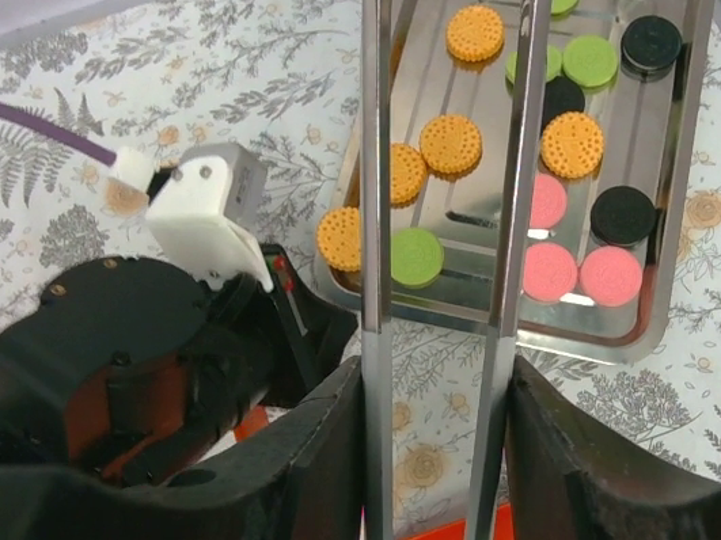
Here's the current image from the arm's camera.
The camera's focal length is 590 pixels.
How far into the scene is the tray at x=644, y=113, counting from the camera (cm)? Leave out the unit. 46.2
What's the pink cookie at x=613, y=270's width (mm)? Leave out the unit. 44
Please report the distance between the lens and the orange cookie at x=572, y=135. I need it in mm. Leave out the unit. 441
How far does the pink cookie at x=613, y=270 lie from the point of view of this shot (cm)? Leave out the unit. 42.7
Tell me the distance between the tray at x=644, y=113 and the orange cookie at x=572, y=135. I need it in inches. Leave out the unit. 2.7
